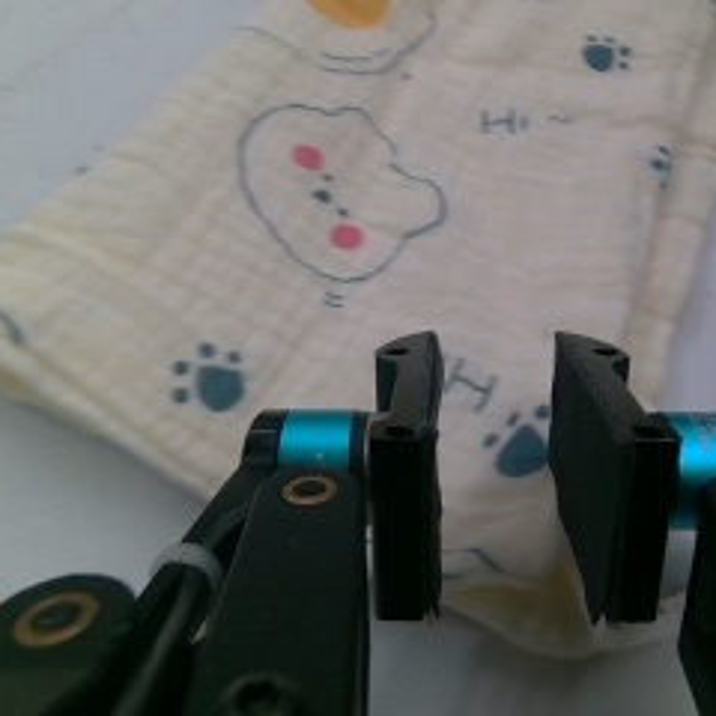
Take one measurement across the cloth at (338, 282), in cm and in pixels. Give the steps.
Real size ≈ 15.5 cm
Edge pixels: (5, 235), (670, 329)
Size in the image = √((670 − 5)² + (329 − 235)²) = 672 px
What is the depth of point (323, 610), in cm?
5.4
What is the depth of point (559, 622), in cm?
10.5
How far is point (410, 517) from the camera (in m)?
0.077
